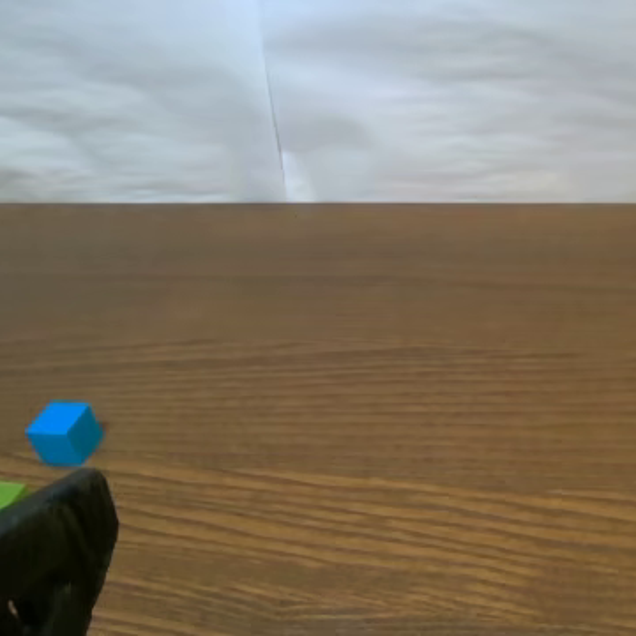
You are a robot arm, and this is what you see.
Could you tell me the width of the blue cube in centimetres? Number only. 3.9
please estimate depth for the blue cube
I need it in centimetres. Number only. 33.1
